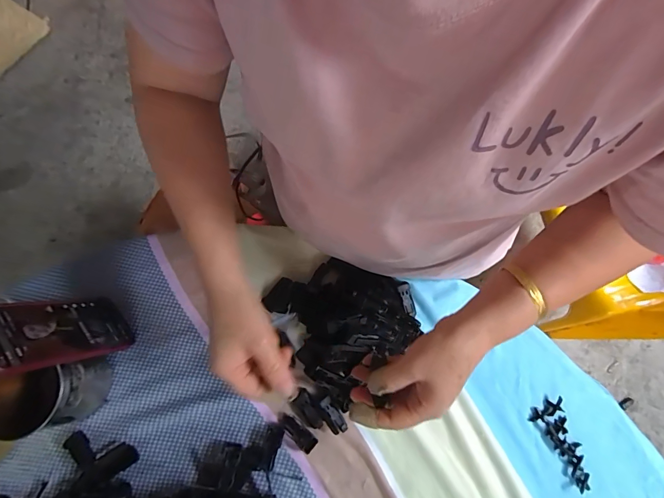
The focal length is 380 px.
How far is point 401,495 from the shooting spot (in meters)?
0.43

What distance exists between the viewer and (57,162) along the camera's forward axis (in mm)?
1543

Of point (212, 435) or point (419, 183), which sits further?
point (212, 435)

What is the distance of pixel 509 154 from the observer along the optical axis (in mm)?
194

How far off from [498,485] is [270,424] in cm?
27.8

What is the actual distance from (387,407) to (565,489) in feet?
0.93

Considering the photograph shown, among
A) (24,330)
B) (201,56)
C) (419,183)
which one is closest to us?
(419,183)

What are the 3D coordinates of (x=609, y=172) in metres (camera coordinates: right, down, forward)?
(0.151, -0.042, 0.198)

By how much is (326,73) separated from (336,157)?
0.05 meters

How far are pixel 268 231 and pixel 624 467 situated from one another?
0.53m

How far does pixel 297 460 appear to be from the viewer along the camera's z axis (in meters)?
0.45

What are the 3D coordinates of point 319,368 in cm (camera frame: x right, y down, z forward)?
(-1.4, 14.5, 45.4)

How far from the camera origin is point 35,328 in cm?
40.8

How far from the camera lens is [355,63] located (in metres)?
0.20

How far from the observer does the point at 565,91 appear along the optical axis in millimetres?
165

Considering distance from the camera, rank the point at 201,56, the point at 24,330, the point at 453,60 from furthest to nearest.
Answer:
the point at 24,330, the point at 201,56, the point at 453,60

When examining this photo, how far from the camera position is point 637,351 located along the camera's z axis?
1261 mm

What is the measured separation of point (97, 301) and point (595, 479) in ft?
2.13

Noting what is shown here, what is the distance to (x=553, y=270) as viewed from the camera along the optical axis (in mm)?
301

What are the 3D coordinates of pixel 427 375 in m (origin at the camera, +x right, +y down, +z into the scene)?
(0.076, 0.100, 0.293)

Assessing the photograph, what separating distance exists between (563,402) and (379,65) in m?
0.46

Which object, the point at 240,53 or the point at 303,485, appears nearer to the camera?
the point at 240,53

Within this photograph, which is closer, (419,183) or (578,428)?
(419,183)
